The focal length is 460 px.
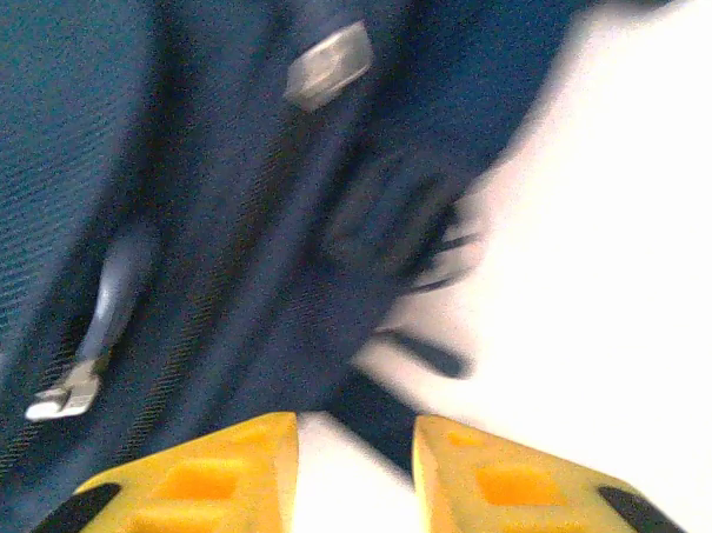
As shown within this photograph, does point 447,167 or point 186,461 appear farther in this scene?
point 447,167

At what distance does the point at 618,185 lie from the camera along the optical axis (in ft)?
0.512

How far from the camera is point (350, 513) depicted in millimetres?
165

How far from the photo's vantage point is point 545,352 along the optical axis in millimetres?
158

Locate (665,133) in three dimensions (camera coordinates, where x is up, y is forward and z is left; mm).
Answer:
(45, 155, -104)

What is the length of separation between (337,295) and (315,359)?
2.1 centimetres

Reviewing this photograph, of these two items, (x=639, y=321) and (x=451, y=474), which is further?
(x=639, y=321)

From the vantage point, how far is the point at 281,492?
0.250 ft

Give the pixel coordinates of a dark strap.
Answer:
(383,418)

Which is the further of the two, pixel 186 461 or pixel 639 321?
pixel 639 321

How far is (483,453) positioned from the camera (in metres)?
0.074

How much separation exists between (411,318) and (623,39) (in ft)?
0.392

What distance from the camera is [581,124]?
0.158 m

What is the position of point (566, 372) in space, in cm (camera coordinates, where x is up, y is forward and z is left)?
(-3.6, 15.7, -7.2)

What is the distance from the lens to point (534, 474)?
0.229 feet

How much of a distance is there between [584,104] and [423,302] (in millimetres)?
88

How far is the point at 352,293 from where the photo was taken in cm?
13.5

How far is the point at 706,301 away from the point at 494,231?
0.072 m
